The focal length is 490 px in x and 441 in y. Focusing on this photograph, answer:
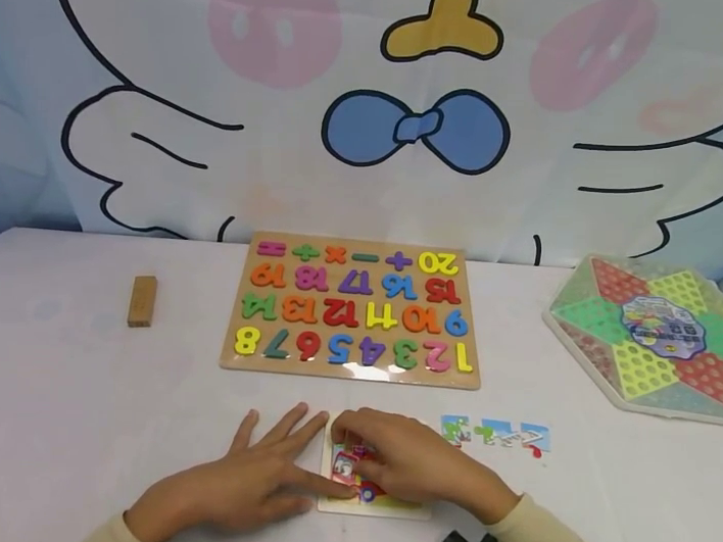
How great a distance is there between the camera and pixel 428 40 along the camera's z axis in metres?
0.484

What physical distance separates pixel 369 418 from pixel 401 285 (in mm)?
237

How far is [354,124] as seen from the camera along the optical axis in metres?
0.540

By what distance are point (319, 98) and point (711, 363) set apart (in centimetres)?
57.1

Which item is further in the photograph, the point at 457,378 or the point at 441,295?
the point at 441,295

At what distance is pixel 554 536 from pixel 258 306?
39.9 cm

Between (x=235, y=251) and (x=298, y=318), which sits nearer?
(x=298, y=318)

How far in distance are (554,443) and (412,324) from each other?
0.693 feet

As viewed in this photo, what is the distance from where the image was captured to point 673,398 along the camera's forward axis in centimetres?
57.4

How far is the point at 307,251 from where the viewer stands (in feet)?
2.218

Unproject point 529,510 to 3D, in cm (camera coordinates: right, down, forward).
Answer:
(13.3, 21.0, 39.0)

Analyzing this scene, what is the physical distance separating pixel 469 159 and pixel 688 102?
22.2cm

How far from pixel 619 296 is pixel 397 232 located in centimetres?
30.9

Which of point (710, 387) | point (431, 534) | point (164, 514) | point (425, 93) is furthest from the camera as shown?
point (710, 387)

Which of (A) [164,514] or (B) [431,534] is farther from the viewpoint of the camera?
(B) [431,534]

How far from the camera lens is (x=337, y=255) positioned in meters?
0.680

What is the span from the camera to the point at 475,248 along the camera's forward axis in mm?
696

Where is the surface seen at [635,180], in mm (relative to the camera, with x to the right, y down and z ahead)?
(324, -118, 608)

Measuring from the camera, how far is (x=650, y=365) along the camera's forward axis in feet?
1.945

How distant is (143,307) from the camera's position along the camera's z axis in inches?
22.98

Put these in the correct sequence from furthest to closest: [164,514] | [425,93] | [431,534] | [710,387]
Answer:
[710,387] > [425,93] > [431,534] > [164,514]

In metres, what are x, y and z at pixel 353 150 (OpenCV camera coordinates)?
(-0.010, -0.149, 0.563)

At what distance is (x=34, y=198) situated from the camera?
0.630 metres
